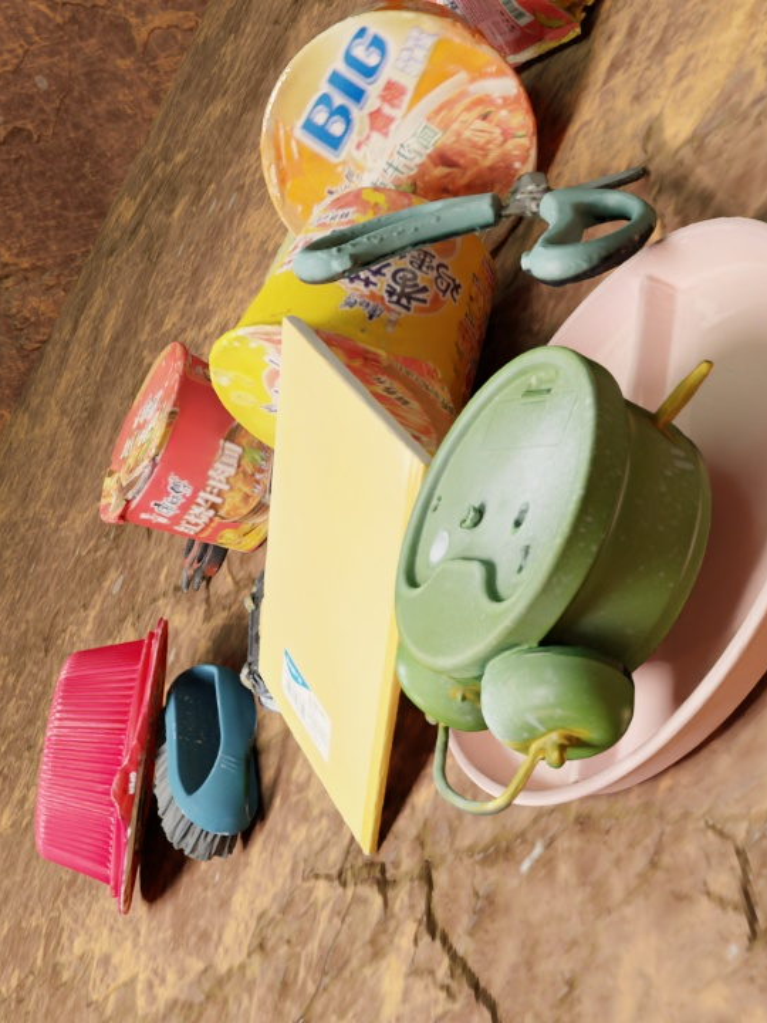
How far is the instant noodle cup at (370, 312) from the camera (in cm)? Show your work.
Opposite edges: (213, 342), (482, 342)
Real span across the line of sight ≈ 14.1 cm
Span in pixels = 482 - 213 = 269 px
Focal length ≈ 1300 px
Distance from the camera = focal length × real span / span in pixels = 1300 × 14.1 / 269 = 68.1 cm
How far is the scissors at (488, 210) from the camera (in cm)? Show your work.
Opposite edges: (295, 251), (651, 235)
Real span across the line of sight ≈ 15.6 cm
Span in pixels = √((651 - 295)² + (251 - 235)²) = 356 px
Distance from the camera = focal length × real span / span in pixels = 1300 × 15.6 / 356 = 57.0 cm
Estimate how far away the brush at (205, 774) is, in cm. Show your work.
Opposite edges: (204, 664), (202, 862)
Real span across the line of sight ≈ 11.7 cm
Span in pixels = √((204 - 202)² + (862 - 664)²) = 198 px
Distance from the camera = focal length × real span / span in pixels = 1300 × 11.7 / 198 = 76.8 cm
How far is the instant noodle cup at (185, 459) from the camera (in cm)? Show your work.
Opposite edges: (184, 344), (144, 527)
Real span across the line of sight ≈ 13.5 cm
Span in pixels = √((184 - 144)² + (527 - 344)²) = 187 px
Distance from the camera = focal length × real span / span in pixels = 1300 × 13.5 / 187 = 93.9 cm
